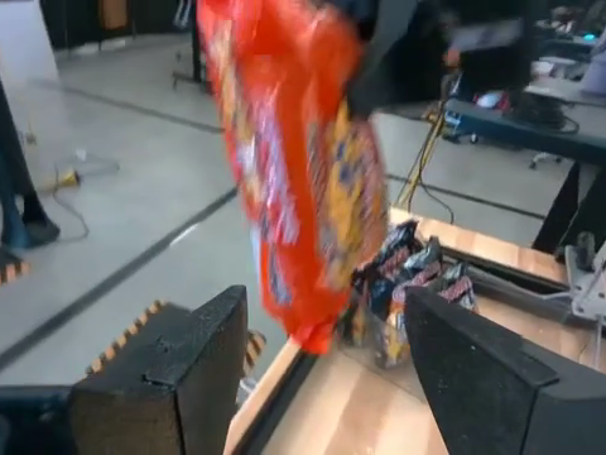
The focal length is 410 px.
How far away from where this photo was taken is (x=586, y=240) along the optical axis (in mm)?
692

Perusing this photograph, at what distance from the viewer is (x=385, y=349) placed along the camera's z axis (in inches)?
18.68

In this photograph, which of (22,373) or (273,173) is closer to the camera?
(273,173)

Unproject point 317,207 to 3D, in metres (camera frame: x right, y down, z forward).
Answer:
(0.005, -0.007, 0.152)

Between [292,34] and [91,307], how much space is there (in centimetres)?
176.7

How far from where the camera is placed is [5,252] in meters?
1.858

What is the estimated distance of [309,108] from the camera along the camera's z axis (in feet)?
0.493

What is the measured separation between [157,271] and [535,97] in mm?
1591

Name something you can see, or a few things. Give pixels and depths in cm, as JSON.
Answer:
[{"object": "packet", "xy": [293, 164], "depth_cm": 14.6}]

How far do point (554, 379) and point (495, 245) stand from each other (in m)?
0.724

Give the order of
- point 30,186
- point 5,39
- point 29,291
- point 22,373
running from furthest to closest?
point 5,39
point 30,186
point 29,291
point 22,373

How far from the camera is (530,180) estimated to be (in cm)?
300.7

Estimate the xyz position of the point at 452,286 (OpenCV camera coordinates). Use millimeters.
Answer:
(175, 69, 484)

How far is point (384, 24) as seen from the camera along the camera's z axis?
0.218m

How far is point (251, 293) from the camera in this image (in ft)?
5.880

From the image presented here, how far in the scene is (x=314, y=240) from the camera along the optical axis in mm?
152

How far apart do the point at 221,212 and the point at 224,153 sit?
0.805 m

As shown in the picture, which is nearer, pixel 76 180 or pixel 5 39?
pixel 76 180
